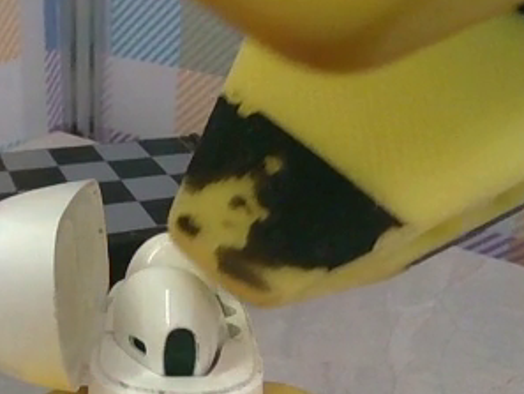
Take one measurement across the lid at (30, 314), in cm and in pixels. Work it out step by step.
Physical size ≈ 2.2 cm
Edges: (22, 192), (36, 385)
Apparent size = √((36 − 22)² + (385 − 192)²) = 194 px
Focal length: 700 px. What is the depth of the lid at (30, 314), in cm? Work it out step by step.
Depth = focal length × physical size / apparent size = 700 × 2.2 / 194 = 7.9 cm
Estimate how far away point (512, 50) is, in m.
0.087
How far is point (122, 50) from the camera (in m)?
0.772
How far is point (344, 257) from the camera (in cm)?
7.6
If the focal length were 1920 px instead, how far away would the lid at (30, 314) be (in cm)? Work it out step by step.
Depth = focal length × physical size / apparent size = 1920 × 2.2 / 194 = 21.8 cm
